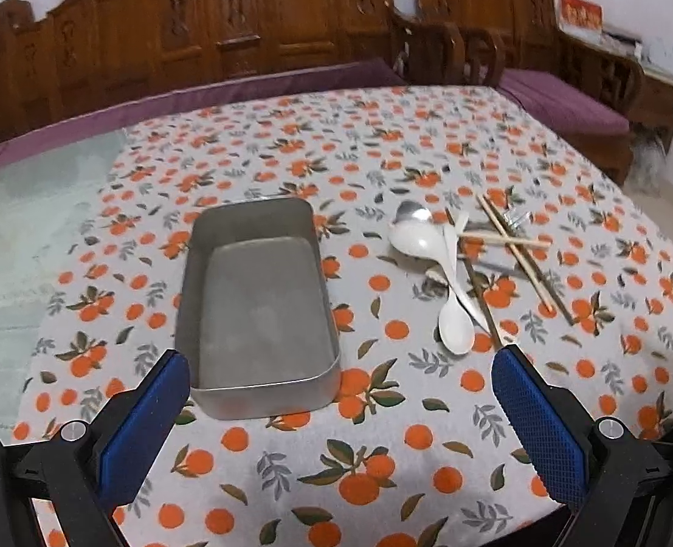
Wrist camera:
Find the depth of pixel (413, 96). Give it in mm. No need to be exact. Digits only.
723
In this picture, how far from the camera is pixel (613, 152) in mm? No need to be exact. Digits only.
1011
whats closer to the camera pixel (95, 17) or pixel (554, 455)
pixel (554, 455)
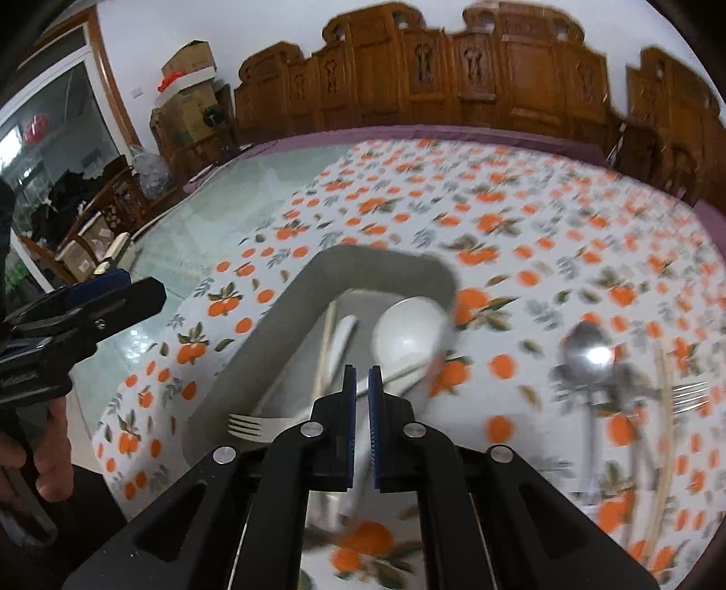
Find the depth of pixel (468, 175). Give it in mm. No need to be exact. Digits only.
392
In this picture, how far from the camera is pixel (259, 344) in mm? No need to be exact. Digits only.
197
whats closer to the camera pixel (459, 117) or pixel (144, 280)
pixel (144, 280)
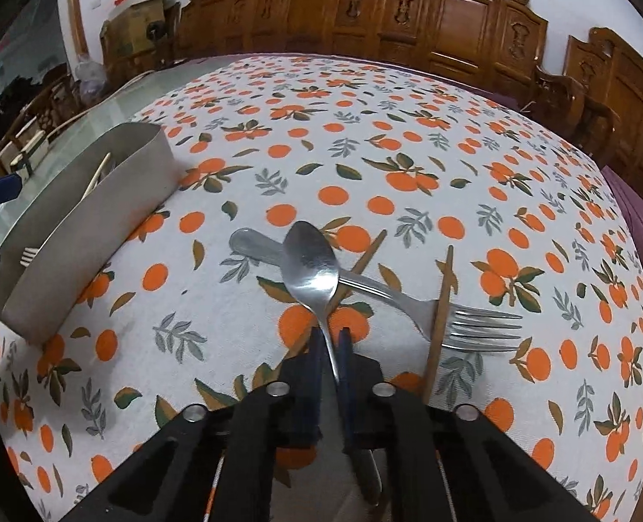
Find the depth of pixel (325, 92). Give it in mm. No need to be exact. Digits only.
325
In this picture, how far from the camera is pixel (273, 63) in mm? No need to be exact. Digits only.
461
whats closer to the camera pixel (106, 230) or pixel (137, 98)
pixel (106, 230)
